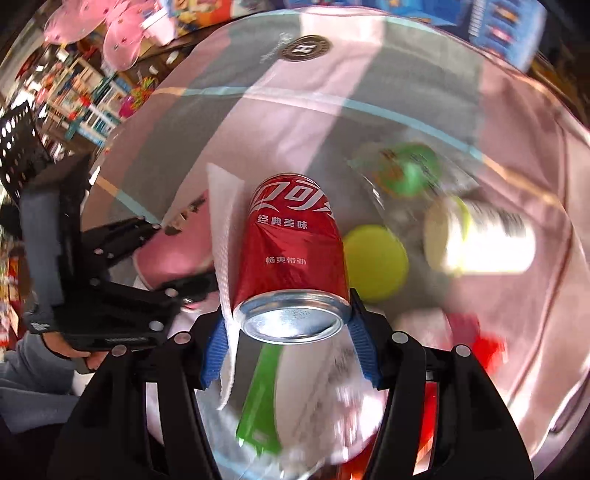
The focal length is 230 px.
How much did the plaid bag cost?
Can't tell from the photo.

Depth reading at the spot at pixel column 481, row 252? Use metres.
Approximately 0.111m.

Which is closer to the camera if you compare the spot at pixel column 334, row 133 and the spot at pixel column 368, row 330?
The spot at pixel column 368, row 330.

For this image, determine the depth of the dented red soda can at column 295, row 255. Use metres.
Approximately 0.098m.

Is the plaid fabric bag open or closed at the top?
The plaid bag is open, so the items inside it can be seen.

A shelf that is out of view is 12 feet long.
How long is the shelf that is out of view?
The shelf that is out of view is 12 feet long.

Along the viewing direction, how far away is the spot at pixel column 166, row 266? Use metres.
Approximately 0.142m.

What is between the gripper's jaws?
A red drink can with white lettering is between the gripper's jaws.

